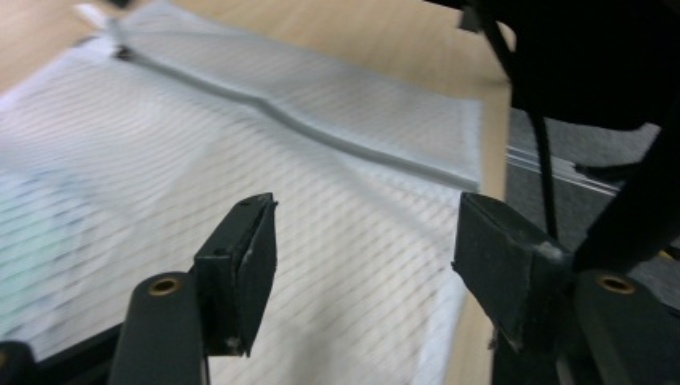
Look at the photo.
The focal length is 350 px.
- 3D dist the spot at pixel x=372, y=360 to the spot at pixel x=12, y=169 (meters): 0.19
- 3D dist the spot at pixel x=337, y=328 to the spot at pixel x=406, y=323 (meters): 0.03
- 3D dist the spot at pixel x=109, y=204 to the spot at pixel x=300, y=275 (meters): 0.10
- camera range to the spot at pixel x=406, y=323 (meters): 0.16
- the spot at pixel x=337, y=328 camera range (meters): 0.15
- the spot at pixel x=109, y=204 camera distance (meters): 0.17
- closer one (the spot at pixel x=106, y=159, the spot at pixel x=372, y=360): spot at pixel x=372, y=360
